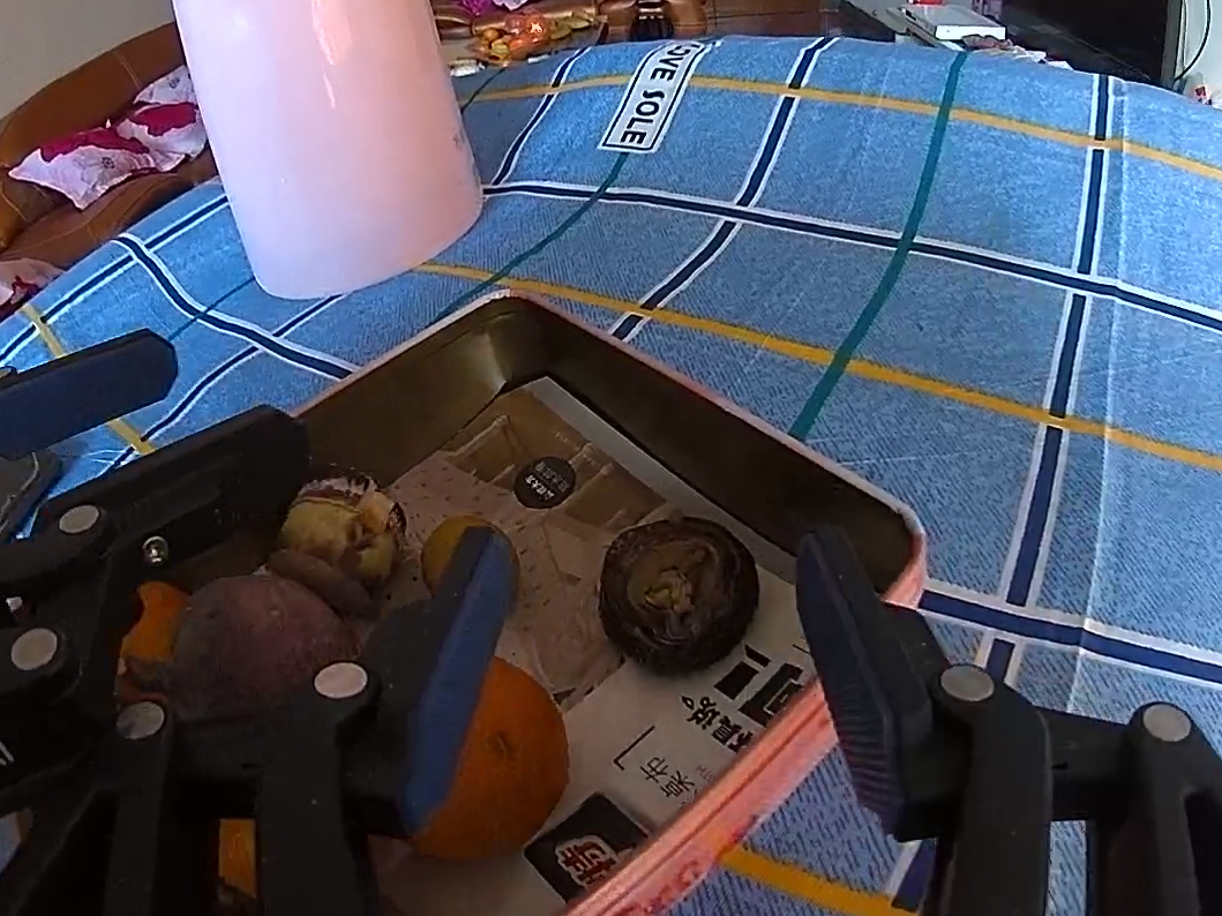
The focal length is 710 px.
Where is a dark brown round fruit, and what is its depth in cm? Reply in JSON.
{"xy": [681, 588], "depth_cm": 14.8}
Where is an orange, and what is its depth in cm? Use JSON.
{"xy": [514, 760], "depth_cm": 11.6}
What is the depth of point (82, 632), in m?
0.067
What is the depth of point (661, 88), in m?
0.371
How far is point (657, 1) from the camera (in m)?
2.946
